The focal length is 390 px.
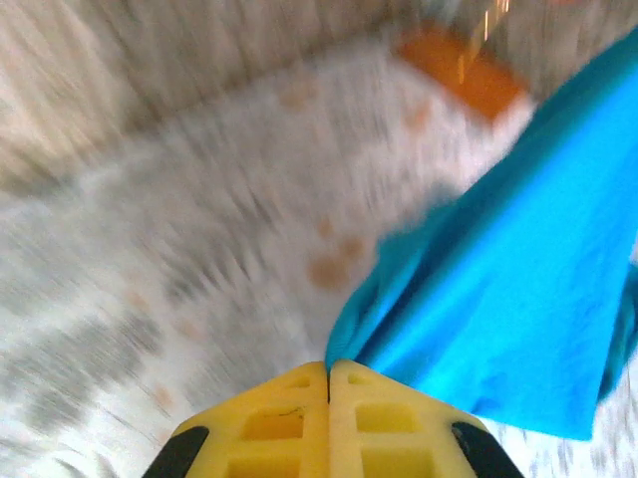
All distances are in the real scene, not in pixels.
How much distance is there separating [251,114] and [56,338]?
340mm

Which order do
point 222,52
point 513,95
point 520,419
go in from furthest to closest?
1. point 513,95
2. point 222,52
3. point 520,419

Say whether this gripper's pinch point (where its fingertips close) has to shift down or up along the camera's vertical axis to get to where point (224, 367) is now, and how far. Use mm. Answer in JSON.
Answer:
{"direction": "down", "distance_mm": 83}

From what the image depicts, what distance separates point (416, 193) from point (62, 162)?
41.7 centimetres

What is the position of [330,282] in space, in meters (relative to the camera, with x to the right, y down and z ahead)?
(0.009, 0.046, 0.415)

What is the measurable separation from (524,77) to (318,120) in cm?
41.1

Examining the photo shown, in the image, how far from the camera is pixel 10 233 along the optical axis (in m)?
0.382

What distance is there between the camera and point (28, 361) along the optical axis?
12.99 inches

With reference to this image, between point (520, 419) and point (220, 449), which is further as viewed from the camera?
point (520, 419)

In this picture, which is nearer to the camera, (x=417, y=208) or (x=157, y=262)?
(x=157, y=262)

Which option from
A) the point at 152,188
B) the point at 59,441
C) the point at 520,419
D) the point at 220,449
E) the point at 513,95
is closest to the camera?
the point at 220,449

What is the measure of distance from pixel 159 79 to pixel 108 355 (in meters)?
0.304

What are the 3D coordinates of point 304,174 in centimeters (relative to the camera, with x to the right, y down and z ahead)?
(-2.2, -8.0, 48.0)

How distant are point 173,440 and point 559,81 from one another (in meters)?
0.774

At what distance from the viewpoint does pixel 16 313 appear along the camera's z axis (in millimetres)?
347

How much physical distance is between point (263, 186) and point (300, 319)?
166 mm

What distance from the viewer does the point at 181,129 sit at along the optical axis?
48.2 cm

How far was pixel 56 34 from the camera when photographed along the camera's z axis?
339 mm

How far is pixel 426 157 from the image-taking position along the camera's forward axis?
0.530 metres

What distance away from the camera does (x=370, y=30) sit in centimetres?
65.6

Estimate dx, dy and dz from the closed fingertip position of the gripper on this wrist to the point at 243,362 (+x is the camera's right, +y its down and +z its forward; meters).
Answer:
(-0.075, 0.080, 0.266)

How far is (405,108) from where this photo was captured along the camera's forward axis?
0.573 metres

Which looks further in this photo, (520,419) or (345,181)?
(345,181)

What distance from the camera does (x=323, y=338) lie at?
38.5 cm

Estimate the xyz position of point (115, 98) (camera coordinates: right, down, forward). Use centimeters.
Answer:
(-22.6, -15.5, 42.0)

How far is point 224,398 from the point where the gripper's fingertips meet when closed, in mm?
285

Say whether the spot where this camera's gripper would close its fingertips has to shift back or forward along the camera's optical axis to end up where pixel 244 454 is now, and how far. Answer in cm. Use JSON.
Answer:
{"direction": "back", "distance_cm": 3.5}
